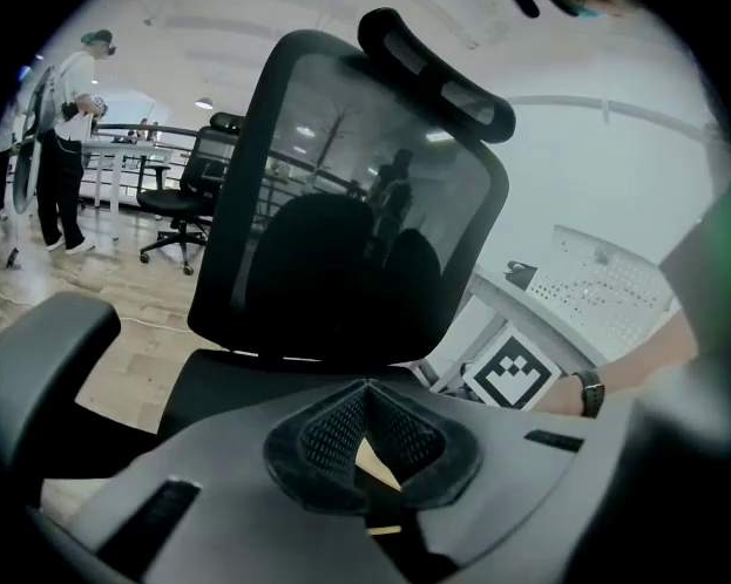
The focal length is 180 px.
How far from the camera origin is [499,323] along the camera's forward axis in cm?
83.4

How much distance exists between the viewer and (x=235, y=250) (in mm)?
178

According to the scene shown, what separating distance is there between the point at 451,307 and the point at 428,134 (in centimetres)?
32.9

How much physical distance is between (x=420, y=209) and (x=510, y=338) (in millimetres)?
386

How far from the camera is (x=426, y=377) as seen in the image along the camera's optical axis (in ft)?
3.72

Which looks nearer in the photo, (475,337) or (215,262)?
(215,262)

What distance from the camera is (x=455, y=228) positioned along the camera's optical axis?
0.30 metres

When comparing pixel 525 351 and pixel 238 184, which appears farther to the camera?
pixel 525 351

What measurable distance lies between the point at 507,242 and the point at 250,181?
1.14m

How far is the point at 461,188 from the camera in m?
0.29

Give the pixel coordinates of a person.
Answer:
[69,129]

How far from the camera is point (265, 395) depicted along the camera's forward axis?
0.22 meters

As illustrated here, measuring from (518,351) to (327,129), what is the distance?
57.5cm

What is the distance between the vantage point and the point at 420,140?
231 mm

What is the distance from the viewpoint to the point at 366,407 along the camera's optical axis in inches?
3.81

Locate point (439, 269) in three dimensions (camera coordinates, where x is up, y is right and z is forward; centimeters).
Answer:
(4.2, 13.6, 31.0)

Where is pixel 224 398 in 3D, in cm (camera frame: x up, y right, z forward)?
(-14.8, -19.6, 18.8)

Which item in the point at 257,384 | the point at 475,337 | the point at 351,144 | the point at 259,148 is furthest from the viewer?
the point at 475,337
